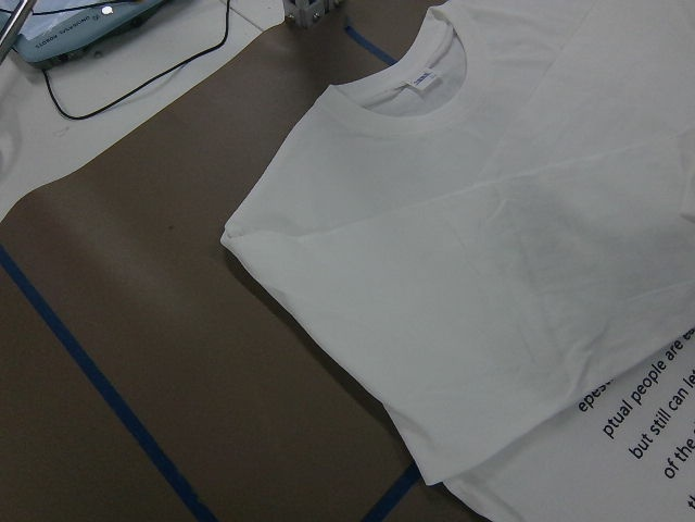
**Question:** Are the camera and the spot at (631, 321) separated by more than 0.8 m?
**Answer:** no

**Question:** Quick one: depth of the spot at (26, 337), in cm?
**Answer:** 40.5 cm

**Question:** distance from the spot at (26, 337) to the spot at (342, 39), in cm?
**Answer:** 41.0 cm

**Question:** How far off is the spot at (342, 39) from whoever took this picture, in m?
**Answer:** 0.533 m

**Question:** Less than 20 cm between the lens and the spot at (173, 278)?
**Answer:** no

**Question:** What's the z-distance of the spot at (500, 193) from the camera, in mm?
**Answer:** 442 mm

